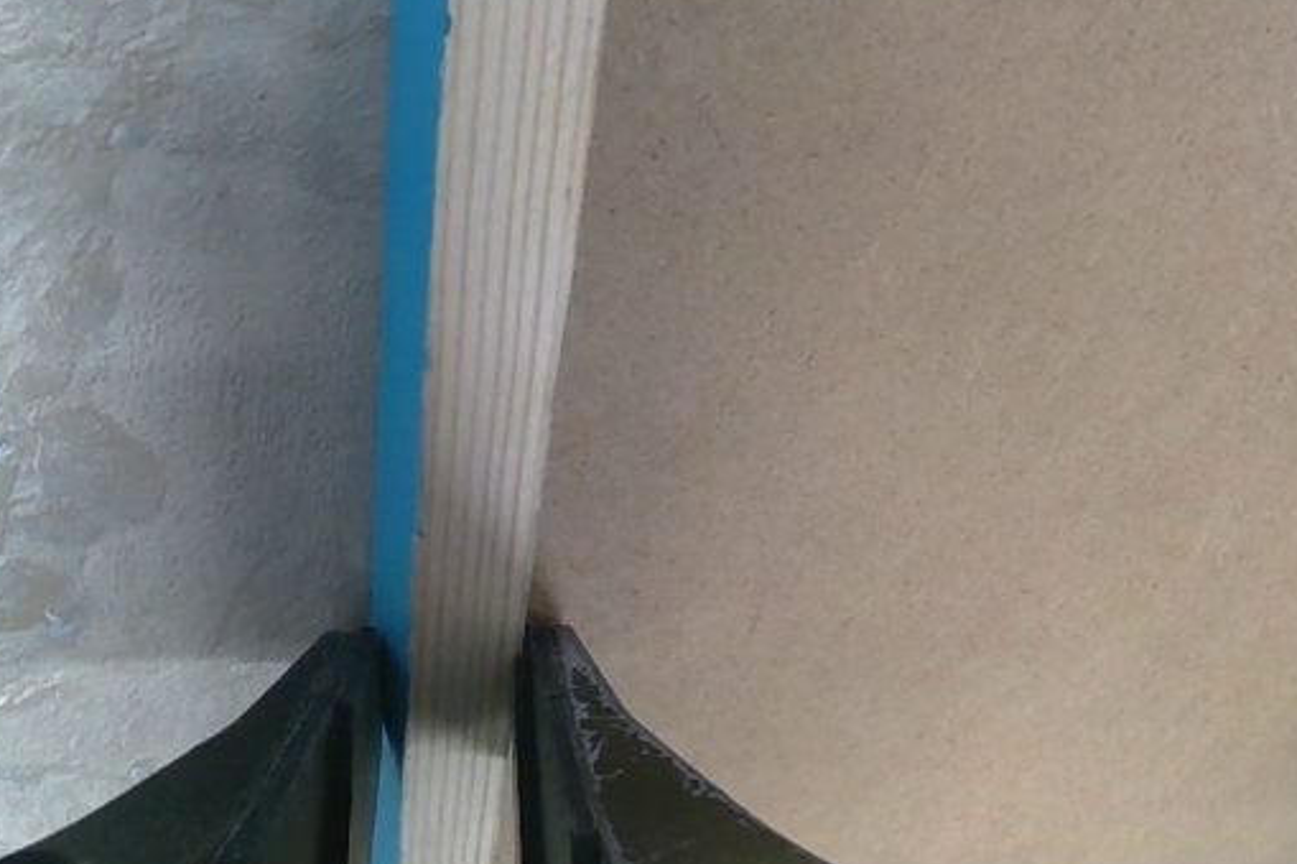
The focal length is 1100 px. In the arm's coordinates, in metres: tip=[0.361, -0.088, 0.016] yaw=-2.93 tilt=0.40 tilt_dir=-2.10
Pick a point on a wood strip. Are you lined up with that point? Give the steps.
Wood strip: pixel (472, 620)
Spot straight below the gripper: (450, 649)
Offset right in the image ≈ 0.000 m
Offset up in the image ≈ 0.013 m
Image right, in the arm's axes = (cos(yaw), sin(yaw)) = (cos(-2.93), sin(-2.93)) = (-0.978, -0.210)
Image up, in the arm's axes = (-sin(yaw), cos(yaw)) = (0.210, -0.978)
Move = offset right * image right + offset up * image up = 0.000 * (-0.978, -0.210) + 0.013 * (0.210, -0.978) = (0.003, -0.013) m
Goal = tip + move = (0.361, -0.088) + (0.003, -0.013) = (0.364, -0.101) m
Length of the move = sqrt(0.003^2 + (-0.013)^2) = 0.013 m
Lined up (within 0.02 m)? 0.013 < 0.02, so yes
